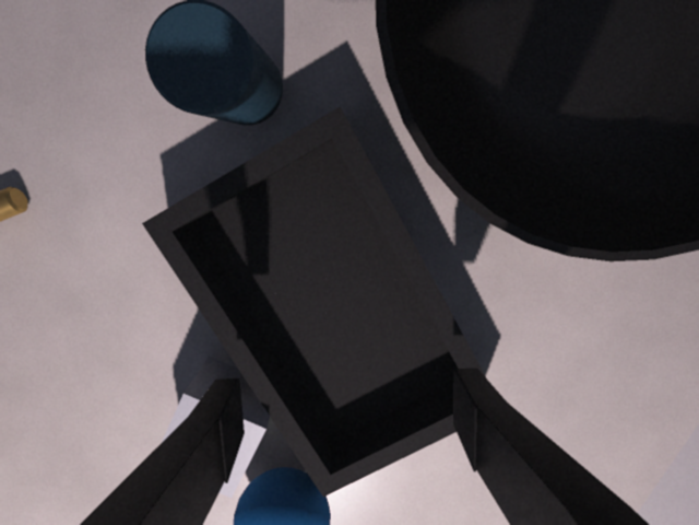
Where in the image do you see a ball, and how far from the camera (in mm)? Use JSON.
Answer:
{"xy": [282, 500], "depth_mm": 187}

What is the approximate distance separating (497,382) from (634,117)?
4.58 inches

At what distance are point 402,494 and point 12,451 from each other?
0.574 feet

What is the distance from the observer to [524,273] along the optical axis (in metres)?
0.197

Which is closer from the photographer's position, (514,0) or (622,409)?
(514,0)

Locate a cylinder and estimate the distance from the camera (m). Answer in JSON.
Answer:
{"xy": [211, 65], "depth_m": 0.122}

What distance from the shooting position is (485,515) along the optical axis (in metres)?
0.223

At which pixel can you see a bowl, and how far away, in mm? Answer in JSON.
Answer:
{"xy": [557, 116], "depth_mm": 179}

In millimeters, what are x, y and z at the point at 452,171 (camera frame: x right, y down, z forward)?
(31, -28, 147)

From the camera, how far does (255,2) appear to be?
0.571ft

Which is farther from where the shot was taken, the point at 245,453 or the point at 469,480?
the point at 469,480

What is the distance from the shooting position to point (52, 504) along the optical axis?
0.221 m

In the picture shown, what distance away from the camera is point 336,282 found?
7.66 inches

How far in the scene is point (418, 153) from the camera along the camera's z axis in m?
0.186

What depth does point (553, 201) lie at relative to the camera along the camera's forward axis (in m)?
0.167

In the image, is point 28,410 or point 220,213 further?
point 28,410

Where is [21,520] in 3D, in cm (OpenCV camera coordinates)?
(-15.1, 11.8, 22.3)

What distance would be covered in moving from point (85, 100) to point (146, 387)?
0.118 metres

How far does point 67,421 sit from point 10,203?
9.7 cm

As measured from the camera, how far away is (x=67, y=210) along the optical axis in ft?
0.626

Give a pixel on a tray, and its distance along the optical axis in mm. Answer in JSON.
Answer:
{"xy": [321, 302], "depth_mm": 197}
